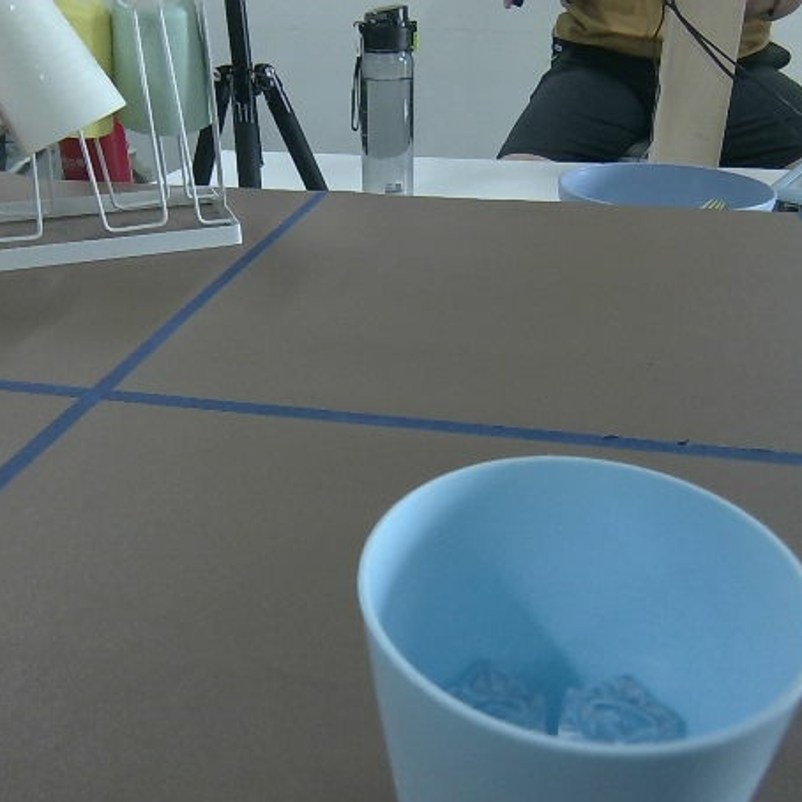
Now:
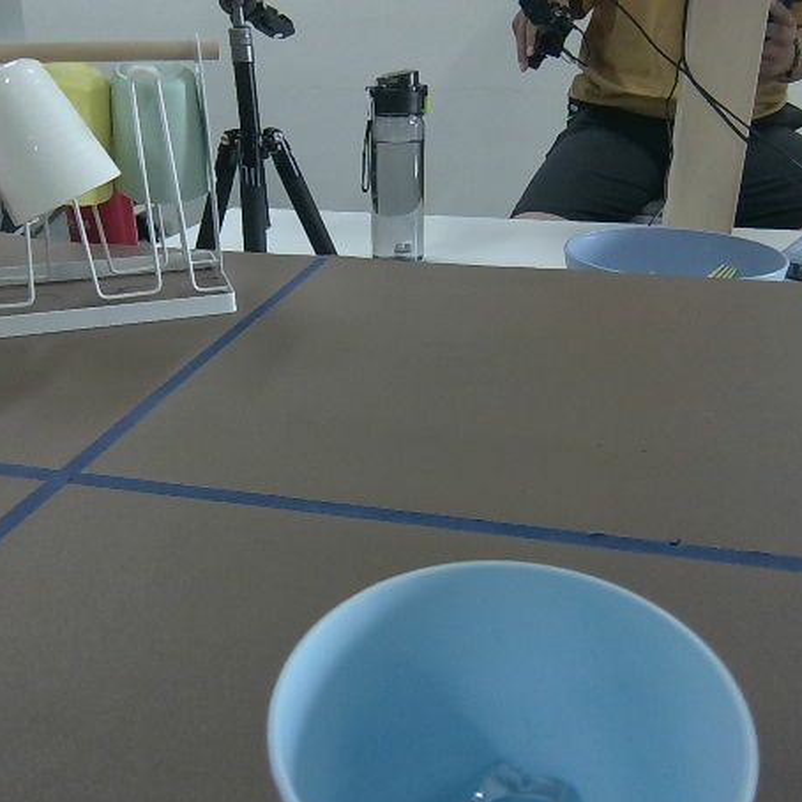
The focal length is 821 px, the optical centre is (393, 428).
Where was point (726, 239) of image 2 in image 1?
[715, 173]
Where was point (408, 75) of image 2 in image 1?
[397, 10]
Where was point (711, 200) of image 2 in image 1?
[697, 139]
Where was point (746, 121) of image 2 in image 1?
[732, 58]
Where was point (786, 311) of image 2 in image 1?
[776, 239]
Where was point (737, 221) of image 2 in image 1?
[722, 161]
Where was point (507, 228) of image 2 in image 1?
[495, 169]
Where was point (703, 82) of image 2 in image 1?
[690, 17]
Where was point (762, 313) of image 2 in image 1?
[754, 240]
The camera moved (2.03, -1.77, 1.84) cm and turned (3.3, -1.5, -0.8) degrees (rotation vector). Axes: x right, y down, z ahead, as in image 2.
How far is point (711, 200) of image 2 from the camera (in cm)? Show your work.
In image 1: (697, 139)
Lens distortion: small
With the camera's turn undone = (697, 139) rotated by (-3.3, 1.5, 0.8) degrees = (720, 193)
Disparity in x = 720 − 711 = 9 px, too small to triangulate
Depth ≈ 117.2 cm
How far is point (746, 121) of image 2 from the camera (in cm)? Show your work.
In image 1: (732, 58)
Lens distortion: small
With the camera's turn undone = (732, 58) rotated by (-3.3, 1.5, 0.8) degrees = (754, 115)
Disparity in x = 754 − 746 = 8 px, too small to triangulate
Depth ≈ 112.5 cm
